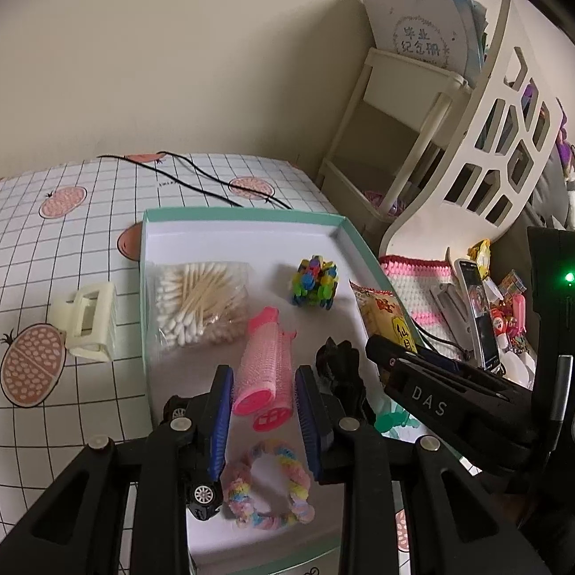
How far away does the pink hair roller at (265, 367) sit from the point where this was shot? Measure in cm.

11.6 centimeters.

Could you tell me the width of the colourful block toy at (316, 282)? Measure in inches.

1.5 inches.

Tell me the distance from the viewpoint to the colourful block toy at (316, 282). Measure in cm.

22.7 centimeters.

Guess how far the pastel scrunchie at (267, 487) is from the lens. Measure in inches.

5.8 inches.

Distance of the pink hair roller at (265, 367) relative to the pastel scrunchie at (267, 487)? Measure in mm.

96 millimeters.

